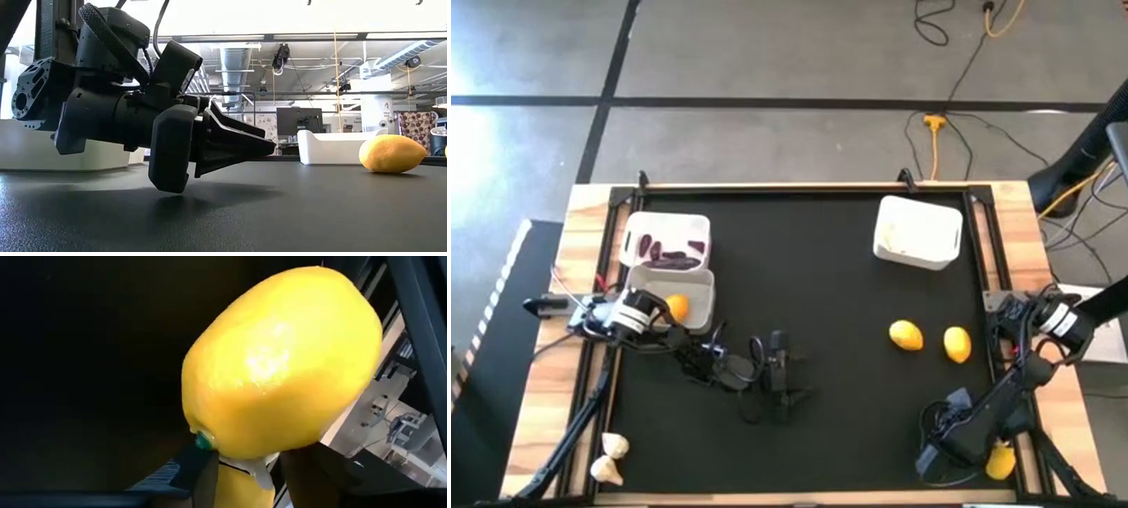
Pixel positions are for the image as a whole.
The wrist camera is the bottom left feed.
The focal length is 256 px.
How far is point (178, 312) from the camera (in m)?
0.081
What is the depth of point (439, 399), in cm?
8.8
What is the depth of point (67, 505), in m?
0.034
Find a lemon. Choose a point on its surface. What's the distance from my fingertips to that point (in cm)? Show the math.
Where the fingertips would meet: at (255, 441), depth ~ 10.9 cm
Lemon: at (279, 362), depth ~ 6.4 cm
Forward = object depth - fingertip depth = 6.4 - 10.9 = -4.5 cm
Right of the fingertips ~ 0.2 cm
Down from the fingertips ~ -2.8 cm
Total distance = sqrt(forward**2 + right**2 + down**2) = sqrt((-4.5)**2 + 0.2**2 + (-2.8)**2) = 5.3 cm
